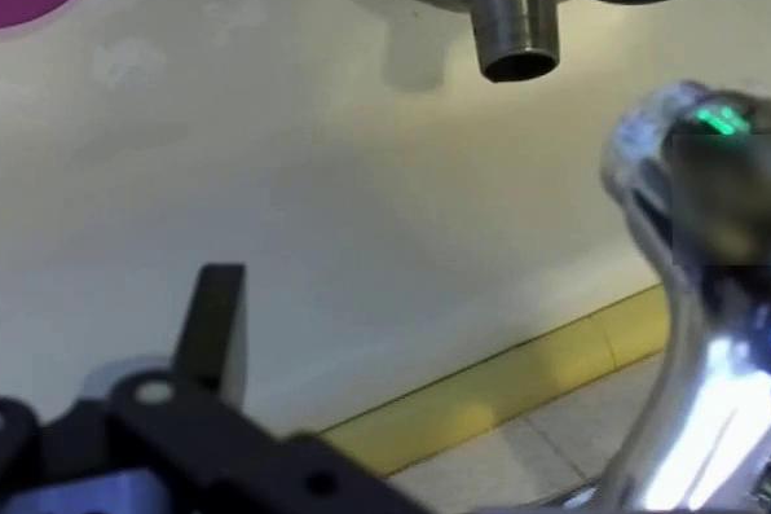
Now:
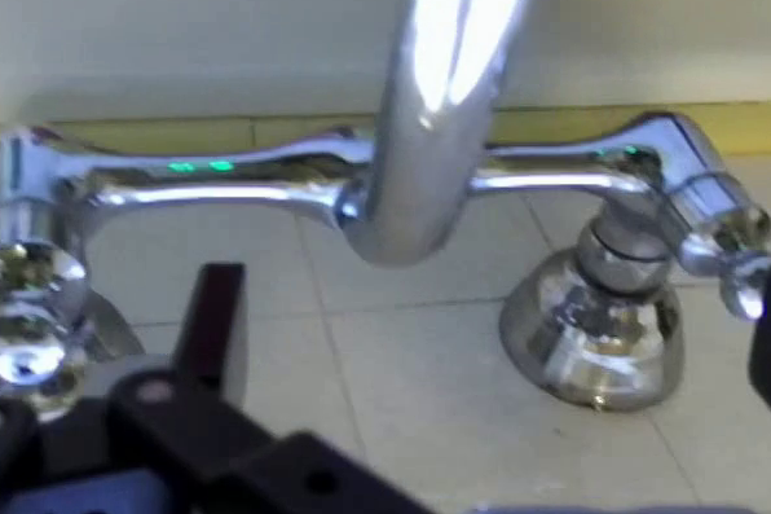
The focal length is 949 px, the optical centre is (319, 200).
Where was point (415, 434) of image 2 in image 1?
out of view
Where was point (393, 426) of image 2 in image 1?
out of view
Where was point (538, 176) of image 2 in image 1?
out of view
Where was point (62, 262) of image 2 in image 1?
out of view
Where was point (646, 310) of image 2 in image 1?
out of view
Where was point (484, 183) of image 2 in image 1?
out of view
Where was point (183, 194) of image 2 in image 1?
out of view
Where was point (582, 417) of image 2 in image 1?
out of view
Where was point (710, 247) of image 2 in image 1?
out of view
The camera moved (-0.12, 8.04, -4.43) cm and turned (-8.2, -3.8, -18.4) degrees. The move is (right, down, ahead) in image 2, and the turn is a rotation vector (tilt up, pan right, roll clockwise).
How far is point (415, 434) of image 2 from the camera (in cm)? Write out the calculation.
Same point in image 1: out of view, so can't triangulate
Depth by eye ≈ 33.6 cm
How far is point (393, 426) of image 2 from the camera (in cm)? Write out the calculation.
Same point in image 1: out of view, so can't triangulate
Depth by eye ≈ 33.9 cm
